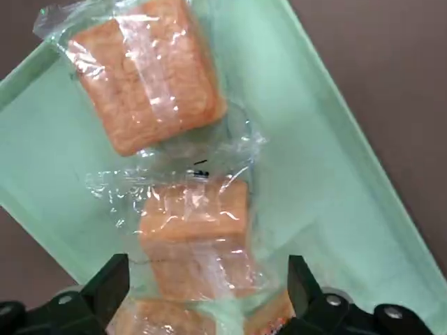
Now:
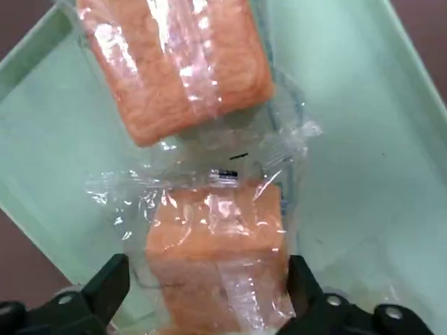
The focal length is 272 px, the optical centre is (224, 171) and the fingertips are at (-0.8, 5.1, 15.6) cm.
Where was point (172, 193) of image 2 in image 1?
[155, 189]
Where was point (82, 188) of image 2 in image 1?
[76, 186]
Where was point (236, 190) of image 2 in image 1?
[206, 187]
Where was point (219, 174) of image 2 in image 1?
[194, 173]
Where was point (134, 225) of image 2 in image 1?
[126, 214]
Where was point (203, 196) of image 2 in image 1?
[180, 191]
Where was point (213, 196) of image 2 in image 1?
[187, 191]
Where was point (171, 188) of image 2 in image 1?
[154, 184]
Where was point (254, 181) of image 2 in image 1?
[221, 179]
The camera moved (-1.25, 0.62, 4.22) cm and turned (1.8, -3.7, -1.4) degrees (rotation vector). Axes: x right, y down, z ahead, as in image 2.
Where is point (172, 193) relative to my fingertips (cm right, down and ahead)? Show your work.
Match in image 1: (155, 189)
Lens distortion: small
With the camera's turn undone = (155, 189) rotated by (-1.8, 3.7, 1.4) degrees = (173, 196)
Disparity in y = 196 - 193 = 3 px, too small to triangulate
Depth: about 14.2 cm
Right of the camera = (x - centre x) * depth / focal length = (172 - 224) * 14.2 / 272 = -2.7 cm
Down from the camera = (y - centre y) * depth / focal length = (193 - 171) * 14.2 / 272 = 1.1 cm
From the fingertips = (right, down, depth) - fingertips = (-2.7, 1.1, 14.2) - (-0.8, 5.1, 15.6) = (-1.9, -4.0, -1.4) cm
Would the fingertips close on that exact spot? no
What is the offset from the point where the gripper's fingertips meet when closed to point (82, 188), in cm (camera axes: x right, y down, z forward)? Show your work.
Match in image 1: (76, 186)
Lens distortion: small, but the parallax is too slight for a reliable depth
Depth: about 18.9 cm
Right of the camera = (x - centre x) * depth / focal length = (82 - 224) * 18.9 / 272 = -9.9 cm
Down from the camera = (y - centre y) * depth / focal length = (188 - 171) * 18.9 / 272 = 1.2 cm
From the fingertips = (right, down, depth) - fingertips = (-9.9, 1.2, 18.9) - (-0.8, 5.1, 15.6) = (-9.1, -3.9, 3.3) cm
Would the fingertips close on that exact spot? no
